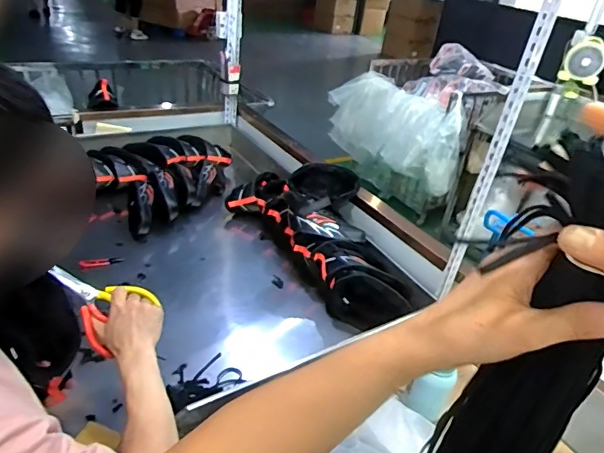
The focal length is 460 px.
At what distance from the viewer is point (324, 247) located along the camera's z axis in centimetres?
116.3

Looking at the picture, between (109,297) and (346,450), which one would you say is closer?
(346,450)

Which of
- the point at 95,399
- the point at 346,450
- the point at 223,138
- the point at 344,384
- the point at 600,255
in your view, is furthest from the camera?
the point at 223,138

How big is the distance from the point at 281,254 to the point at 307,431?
1061 millimetres

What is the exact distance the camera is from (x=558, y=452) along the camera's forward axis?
0.805 m

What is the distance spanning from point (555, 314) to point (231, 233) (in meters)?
1.264

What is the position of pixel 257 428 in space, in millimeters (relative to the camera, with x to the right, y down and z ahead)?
(-32, 146, 333)

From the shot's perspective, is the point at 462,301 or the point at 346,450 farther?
the point at 346,450

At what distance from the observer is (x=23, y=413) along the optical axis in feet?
1.451

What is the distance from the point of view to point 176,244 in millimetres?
1378

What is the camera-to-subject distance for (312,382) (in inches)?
13.02

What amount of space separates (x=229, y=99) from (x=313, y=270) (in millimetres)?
949

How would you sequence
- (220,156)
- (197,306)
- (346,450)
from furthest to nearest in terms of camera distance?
(220,156) → (197,306) → (346,450)

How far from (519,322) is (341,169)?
1.024 metres

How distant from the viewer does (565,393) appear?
11.49 inches

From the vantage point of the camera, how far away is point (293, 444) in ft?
1.077

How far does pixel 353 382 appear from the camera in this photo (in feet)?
1.030

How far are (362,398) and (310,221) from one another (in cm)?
87.0

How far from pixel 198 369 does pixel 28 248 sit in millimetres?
482

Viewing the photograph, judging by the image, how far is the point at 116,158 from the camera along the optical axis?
150.8 cm

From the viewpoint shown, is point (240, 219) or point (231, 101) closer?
point (240, 219)

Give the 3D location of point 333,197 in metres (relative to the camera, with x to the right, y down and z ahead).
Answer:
(0.089, -0.082, 1.291)

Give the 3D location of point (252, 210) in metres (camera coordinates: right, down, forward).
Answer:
(-0.154, -0.051, 1.445)
